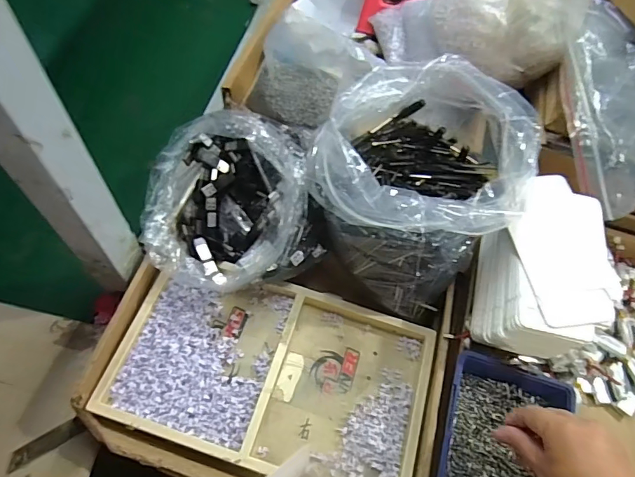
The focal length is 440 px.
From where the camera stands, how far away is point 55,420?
0.46 m

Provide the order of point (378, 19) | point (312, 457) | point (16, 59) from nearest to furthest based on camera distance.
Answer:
point (16, 59), point (312, 457), point (378, 19)

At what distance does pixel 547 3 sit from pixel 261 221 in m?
0.44

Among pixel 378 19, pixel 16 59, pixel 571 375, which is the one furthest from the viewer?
pixel 378 19

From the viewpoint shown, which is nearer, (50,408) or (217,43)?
(50,408)

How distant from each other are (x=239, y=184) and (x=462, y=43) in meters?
0.35

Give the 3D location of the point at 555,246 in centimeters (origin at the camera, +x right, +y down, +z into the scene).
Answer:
(24.7, 0.8, 45.5)

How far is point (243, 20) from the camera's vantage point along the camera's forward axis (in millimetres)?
797

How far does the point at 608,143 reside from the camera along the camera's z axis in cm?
48.4

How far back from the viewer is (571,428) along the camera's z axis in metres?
0.34

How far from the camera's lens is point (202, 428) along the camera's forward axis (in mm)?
446

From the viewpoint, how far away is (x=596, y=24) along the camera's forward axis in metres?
0.53

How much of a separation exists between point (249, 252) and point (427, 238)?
0.20 meters

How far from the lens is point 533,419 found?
368 mm

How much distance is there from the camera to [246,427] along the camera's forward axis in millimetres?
447

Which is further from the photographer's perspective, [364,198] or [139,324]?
[139,324]

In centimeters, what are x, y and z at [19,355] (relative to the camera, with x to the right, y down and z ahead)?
(-32.8, 13.0, 48.4)

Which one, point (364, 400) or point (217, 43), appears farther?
point (217, 43)

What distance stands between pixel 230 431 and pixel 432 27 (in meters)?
0.59

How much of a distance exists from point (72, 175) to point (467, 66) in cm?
36.8

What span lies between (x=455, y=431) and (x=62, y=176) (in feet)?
1.39

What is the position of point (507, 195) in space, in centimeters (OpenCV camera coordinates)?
(18.6, -4.2, 43.0)

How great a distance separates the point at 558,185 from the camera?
0.49 m
